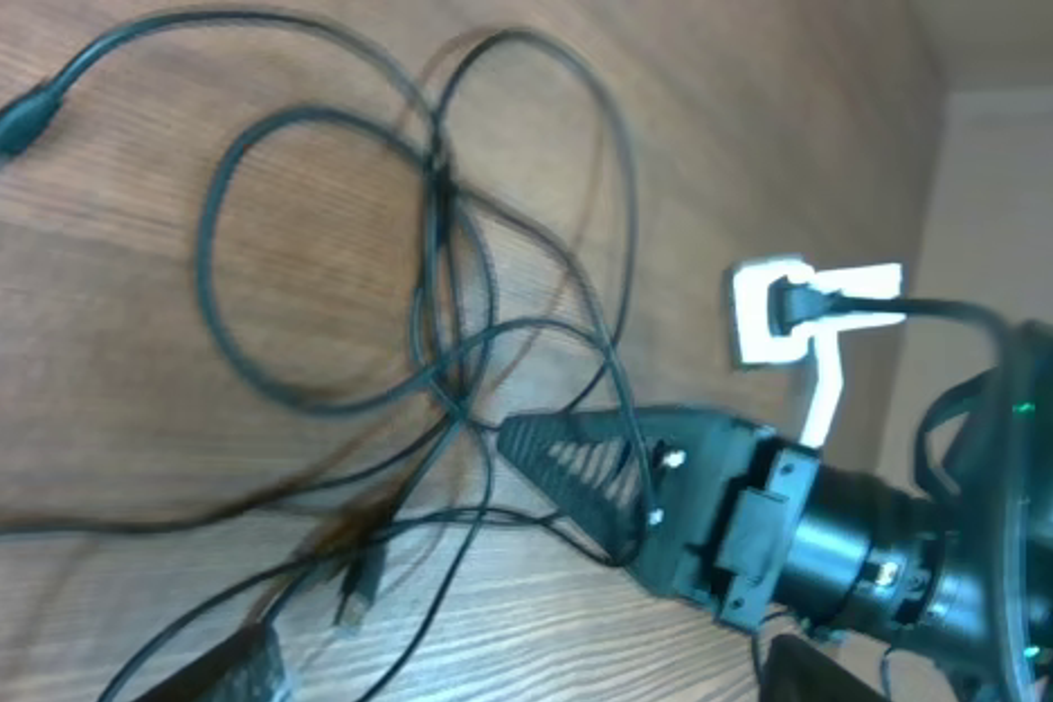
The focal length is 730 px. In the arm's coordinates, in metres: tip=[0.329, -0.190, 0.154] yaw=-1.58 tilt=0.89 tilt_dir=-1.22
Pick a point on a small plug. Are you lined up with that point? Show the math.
Small plug: at (19, 122)
Going straight down, the gripper lands at: (77, 451)
Error right in the picture ≈ -0.008 m
Error up in the picture ≈ 0.087 m
Picture right, in the arm's axes = (cos(yaw), sin(yaw)) = (cos(-1.58), sin(-1.58)) = (-0.009, -1.000)
Picture up, in the arm's axes = (-sin(yaw), cos(yaw)) = (1.000, -0.009)
Move = error right × picture right + error up × picture up = -0.008 × (-0.009, -1.000) + 0.087 × (1.000, -0.009) = (0.087, 0.007) m
New position = tip + move = (0.329, -0.190) + (0.087, 0.007) = (0.416, -0.183) m
Distance to move = √(0.087² + 0.007²) = 0.087 m
Lined up (within 0.02 m)? 0.087 ≥ 0.02, so no
